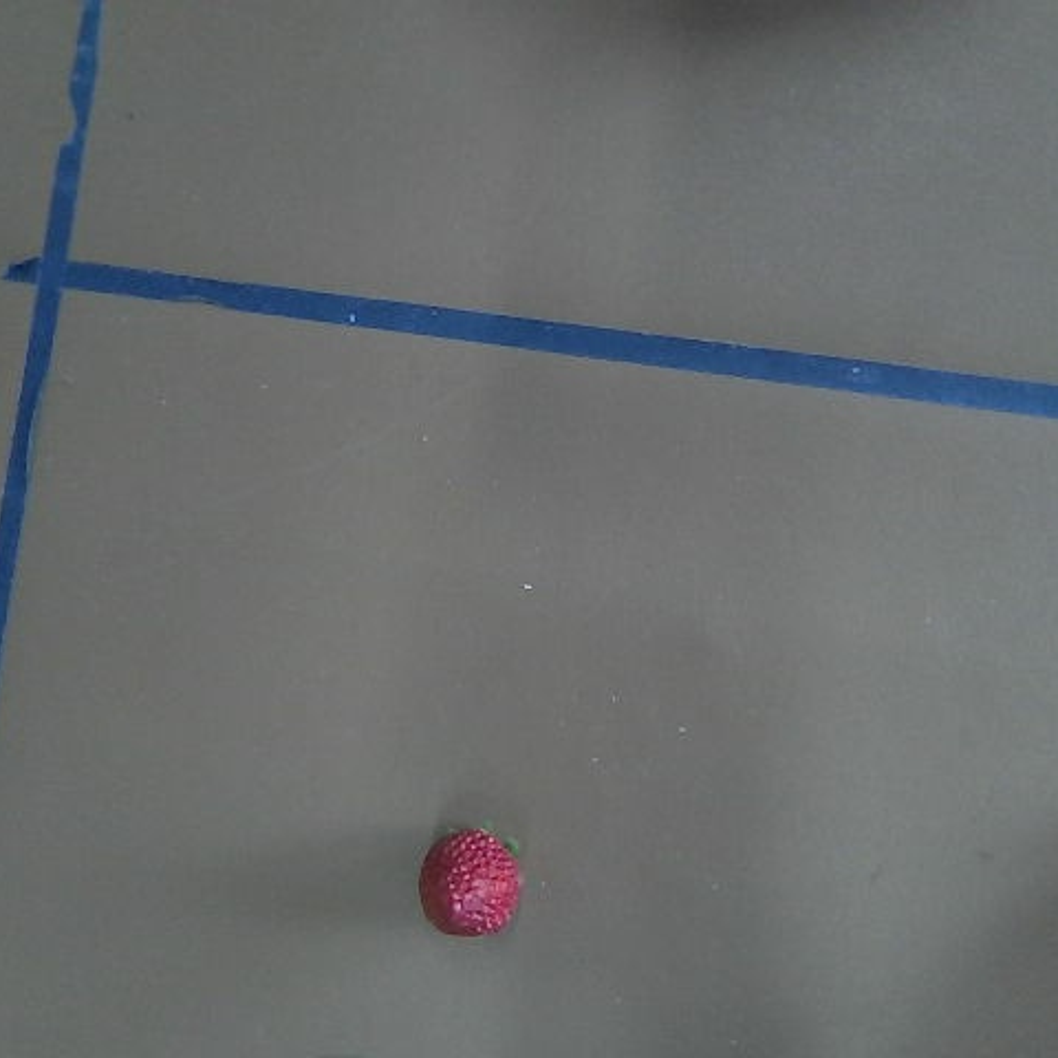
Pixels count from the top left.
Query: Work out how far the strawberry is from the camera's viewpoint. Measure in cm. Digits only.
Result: 30.4
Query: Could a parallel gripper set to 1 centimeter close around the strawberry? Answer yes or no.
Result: no
